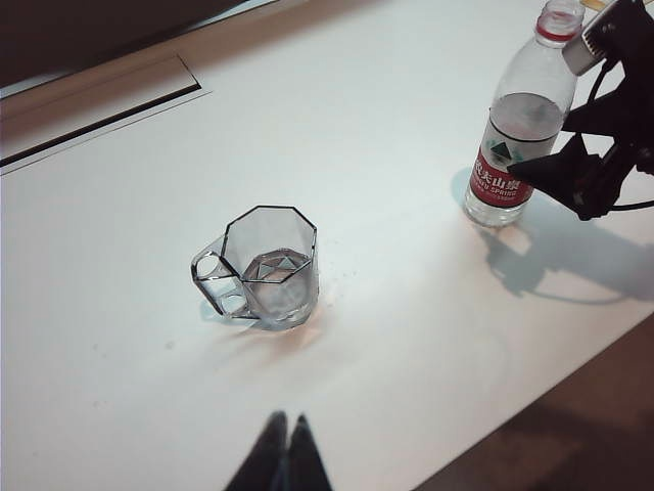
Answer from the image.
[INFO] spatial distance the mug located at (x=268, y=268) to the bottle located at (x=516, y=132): 26.3 cm
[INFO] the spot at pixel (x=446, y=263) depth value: 48.6 cm
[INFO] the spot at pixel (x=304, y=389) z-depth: 41.9 cm
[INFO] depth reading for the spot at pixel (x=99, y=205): 55.1 cm
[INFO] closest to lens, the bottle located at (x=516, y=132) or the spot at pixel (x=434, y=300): the bottle located at (x=516, y=132)
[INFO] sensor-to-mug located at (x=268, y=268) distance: 46.9 cm
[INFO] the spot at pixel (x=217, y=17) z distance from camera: 76.3 cm
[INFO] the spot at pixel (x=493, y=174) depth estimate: 44.9 cm
